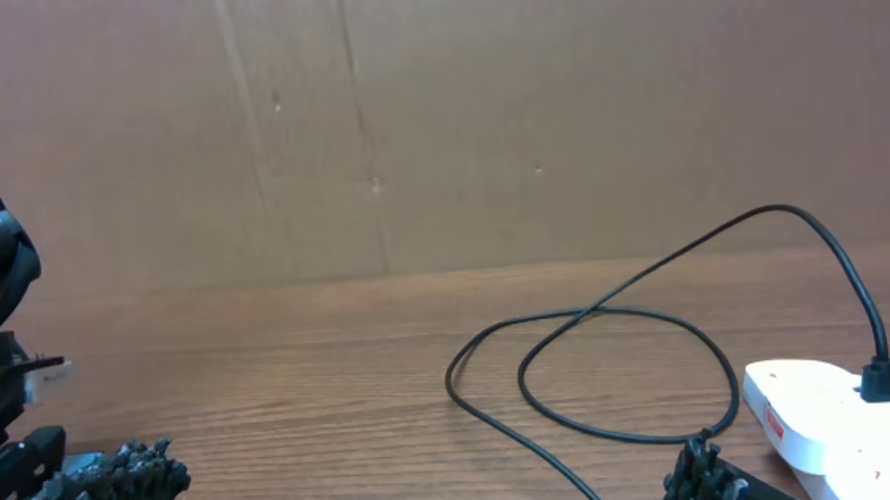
How should I move, left or right, to get my gripper in line with the plug at (881, 373)?
Answer: That's right.
How far does the arm still need to advance before the fingertips are even with the plug at (881, 373)?
Answer: About 15.5 cm along the axis.
